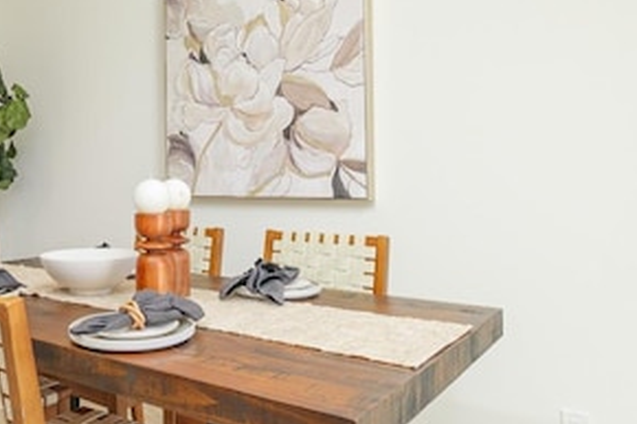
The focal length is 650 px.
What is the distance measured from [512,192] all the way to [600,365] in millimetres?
608

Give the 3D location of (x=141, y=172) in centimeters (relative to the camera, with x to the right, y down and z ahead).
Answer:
(-92, -21, 325)

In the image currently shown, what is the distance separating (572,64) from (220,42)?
139 cm

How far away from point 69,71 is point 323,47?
1.64 meters

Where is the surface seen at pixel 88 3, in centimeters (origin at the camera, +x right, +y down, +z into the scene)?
(-127, -117, 336)

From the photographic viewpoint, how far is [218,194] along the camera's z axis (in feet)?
9.76

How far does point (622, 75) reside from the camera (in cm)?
227

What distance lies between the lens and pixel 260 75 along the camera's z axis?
9.21 feet

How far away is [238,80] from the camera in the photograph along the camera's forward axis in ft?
9.40

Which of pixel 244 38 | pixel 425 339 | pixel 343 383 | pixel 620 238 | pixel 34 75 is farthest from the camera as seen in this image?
pixel 34 75

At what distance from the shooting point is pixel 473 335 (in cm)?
153

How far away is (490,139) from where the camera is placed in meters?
2.46

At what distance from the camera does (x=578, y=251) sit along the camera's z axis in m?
2.37

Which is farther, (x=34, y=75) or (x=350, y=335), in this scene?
(x=34, y=75)

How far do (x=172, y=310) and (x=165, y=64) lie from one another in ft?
6.58

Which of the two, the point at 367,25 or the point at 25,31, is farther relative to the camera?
the point at 25,31

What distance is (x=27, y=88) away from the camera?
12.0ft

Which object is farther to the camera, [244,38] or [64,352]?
[244,38]

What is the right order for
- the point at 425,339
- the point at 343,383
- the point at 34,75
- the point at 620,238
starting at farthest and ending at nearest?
1. the point at 34,75
2. the point at 620,238
3. the point at 425,339
4. the point at 343,383

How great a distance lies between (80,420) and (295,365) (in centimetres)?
70

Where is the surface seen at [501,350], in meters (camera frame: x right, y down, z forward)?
(0.60, 0.48, 2.50)

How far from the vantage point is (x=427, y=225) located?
2.59 m

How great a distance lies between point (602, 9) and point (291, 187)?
1238 mm
